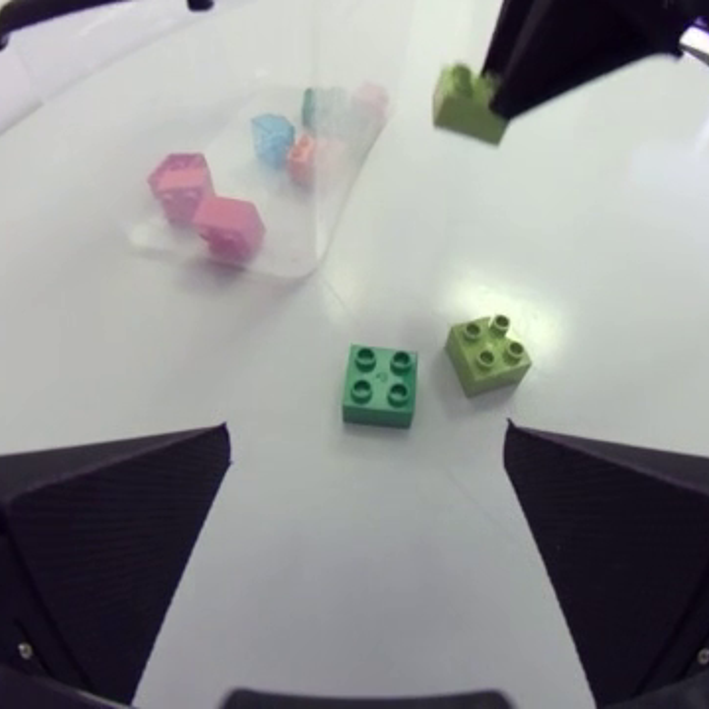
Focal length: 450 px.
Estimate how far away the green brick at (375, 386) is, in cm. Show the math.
Physical size ~ 3.0 cm
Endpoints: (345, 383), (413, 390)
Size in the image = sqrt((413 - 345)**2 + (390 - 383)**2) = 68 px
Depth = focal length * physical size / size in the image = 450 * 3.0 / 68 = 19.9 cm
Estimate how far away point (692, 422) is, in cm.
20.3
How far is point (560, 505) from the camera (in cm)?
7.8
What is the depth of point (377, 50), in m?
0.233
